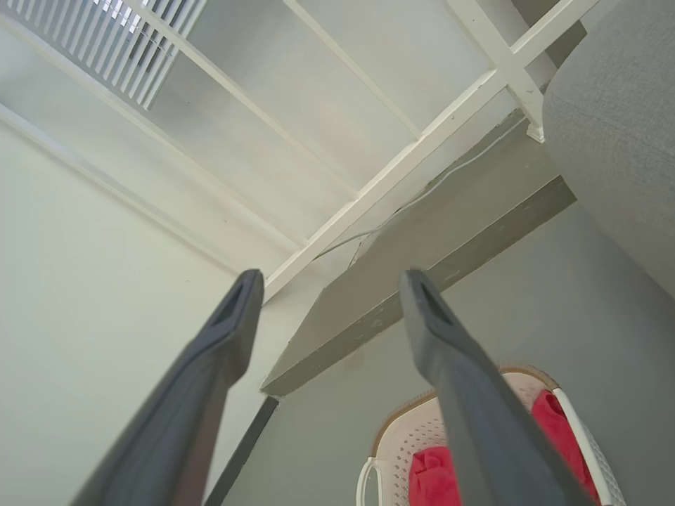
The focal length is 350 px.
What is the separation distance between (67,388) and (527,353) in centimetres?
97.8

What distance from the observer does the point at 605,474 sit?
0.30 m

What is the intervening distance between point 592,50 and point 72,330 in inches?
41.43

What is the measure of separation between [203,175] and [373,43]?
51.4 centimetres

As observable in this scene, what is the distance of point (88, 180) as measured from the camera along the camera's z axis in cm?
79.4

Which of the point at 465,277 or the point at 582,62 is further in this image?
the point at 465,277

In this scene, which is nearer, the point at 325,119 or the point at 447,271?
the point at 447,271

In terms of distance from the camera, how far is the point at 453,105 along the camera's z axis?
0.69 metres

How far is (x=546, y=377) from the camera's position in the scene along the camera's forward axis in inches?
15.07

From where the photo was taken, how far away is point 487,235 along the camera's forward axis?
68.9 cm

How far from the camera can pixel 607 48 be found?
0.31m

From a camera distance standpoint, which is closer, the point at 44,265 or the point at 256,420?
the point at 44,265

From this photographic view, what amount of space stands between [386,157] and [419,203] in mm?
169

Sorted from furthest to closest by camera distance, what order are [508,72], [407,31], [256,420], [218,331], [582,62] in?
[256,420], [407,31], [508,72], [582,62], [218,331]

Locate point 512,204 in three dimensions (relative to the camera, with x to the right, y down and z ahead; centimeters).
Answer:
(33.2, -9.1, 66.1)

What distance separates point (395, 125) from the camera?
3.058 ft

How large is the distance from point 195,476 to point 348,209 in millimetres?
762

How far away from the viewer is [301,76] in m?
0.87

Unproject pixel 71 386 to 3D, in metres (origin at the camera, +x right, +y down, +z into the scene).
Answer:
(-0.633, 0.320, 0.774)

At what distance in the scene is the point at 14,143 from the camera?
0.72 m

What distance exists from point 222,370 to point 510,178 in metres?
0.76

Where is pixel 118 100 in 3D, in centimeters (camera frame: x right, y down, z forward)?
(-45.6, -32.0, 68.3)

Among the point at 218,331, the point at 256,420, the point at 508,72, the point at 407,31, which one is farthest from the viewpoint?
the point at 256,420
